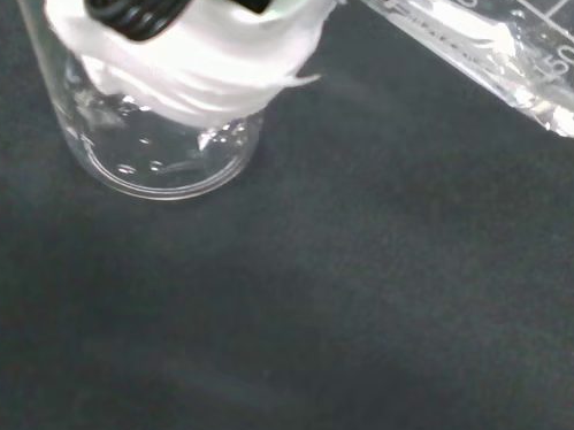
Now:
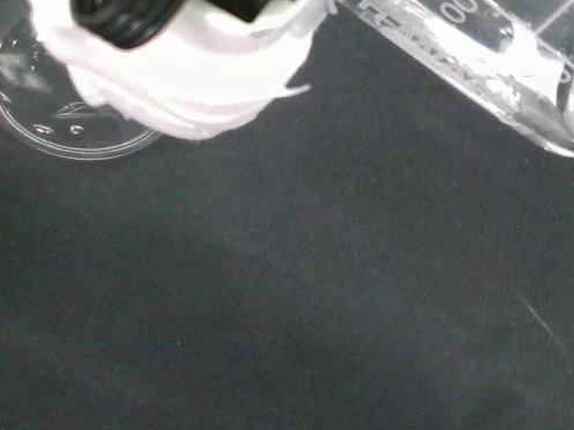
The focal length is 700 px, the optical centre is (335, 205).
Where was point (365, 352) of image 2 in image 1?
[464, 377]
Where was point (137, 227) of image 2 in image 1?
[221, 259]
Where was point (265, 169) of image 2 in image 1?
[344, 196]
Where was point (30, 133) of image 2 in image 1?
[116, 177]
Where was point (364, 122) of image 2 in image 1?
[443, 142]
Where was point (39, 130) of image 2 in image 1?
[122, 171]
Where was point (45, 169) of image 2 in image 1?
[133, 211]
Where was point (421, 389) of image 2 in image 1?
[531, 415]
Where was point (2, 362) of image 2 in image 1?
[96, 397]
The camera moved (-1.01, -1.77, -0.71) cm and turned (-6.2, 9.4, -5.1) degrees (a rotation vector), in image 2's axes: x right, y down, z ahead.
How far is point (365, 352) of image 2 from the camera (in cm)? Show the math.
Match in image 1: (464, 377)
Lens distortion: small
Corrected for the turn = (464, 377) rotated by (6.2, -9.4, 5.1) degrees = (334, 302)
Disparity in y = 302 − 352 = -50 px
Pixels from centre = 302 − 205 = 97 px
Depth = (focal length × move down − pixels from centre × move ahead) ÷ disparity = (700 × (-1.77) − 97 × (-0.71)) ÷ (-50) = (-1239 − (-68.87)) ÷ (-50) = -1170.13 ÷ (-50) = 23.4 cm
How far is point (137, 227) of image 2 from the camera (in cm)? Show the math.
Match in image 1: (221, 259)
Lens distortion: small
Corrected for the turn = (221, 259) rotated by (6.2, -9.4, 5.1) degrees = (98, 168)
Disparity in y = 168 − 227 = -59 px
Pixels from centre = 168 − 205 = -37 px
Depth = (focal length × move down − pixels from centre × move ahead) ÷ disparity = (700 × (-1.77) − (-37) × (-0.71)) ÷ (-59) = (-1239 − 26.27) ÷ (-59) = -1265.27 ÷ (-59) = 21.4 cm
